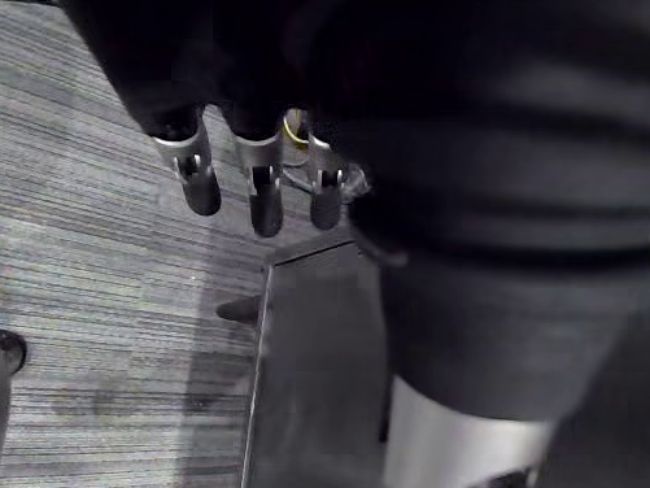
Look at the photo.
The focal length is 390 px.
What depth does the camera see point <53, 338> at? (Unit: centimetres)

roughly 50.7 centimetres

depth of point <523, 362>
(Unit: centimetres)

roughly 6.3 centimetres

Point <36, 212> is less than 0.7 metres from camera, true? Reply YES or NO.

YES

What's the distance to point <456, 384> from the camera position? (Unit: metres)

roughly 0.068 metres

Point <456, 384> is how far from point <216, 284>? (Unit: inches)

roughly 23.5 inches

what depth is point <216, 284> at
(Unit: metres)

roughly 0.629 metres

